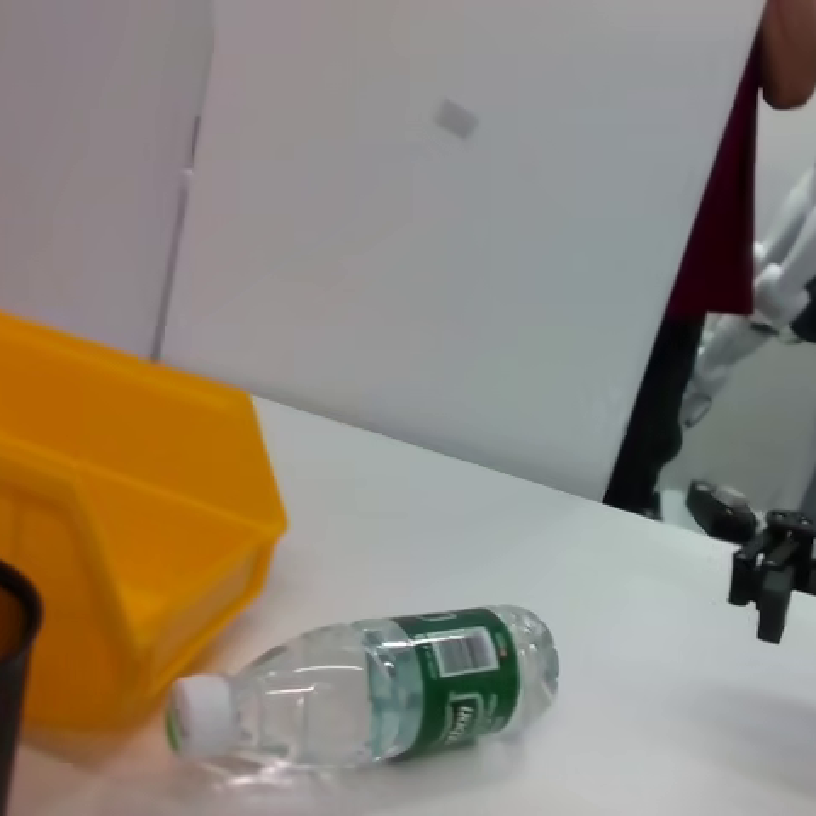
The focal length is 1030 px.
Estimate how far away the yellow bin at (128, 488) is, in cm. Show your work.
True size ≈ 17.7 cm
Opposite edges: (130, 356), (130, 721)
Apparent size = 721 - 356 = 365 px
Depth = focal length × true size / apparent size = 1030 × 17.7 / 365 = 49.9 cm
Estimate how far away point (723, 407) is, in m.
2.648
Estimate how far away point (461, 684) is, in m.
0.460
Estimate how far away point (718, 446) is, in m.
2.670
